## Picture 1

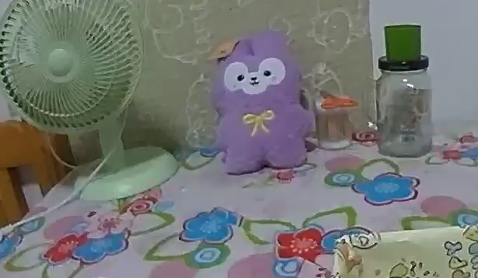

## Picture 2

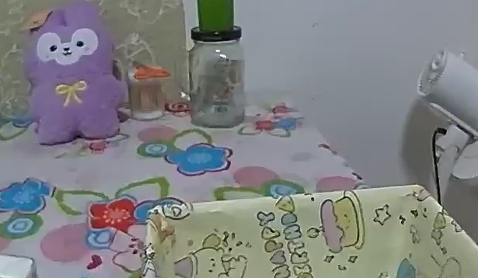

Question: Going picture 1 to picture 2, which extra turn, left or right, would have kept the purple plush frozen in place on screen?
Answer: Left

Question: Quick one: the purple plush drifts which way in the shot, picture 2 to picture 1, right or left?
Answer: Right

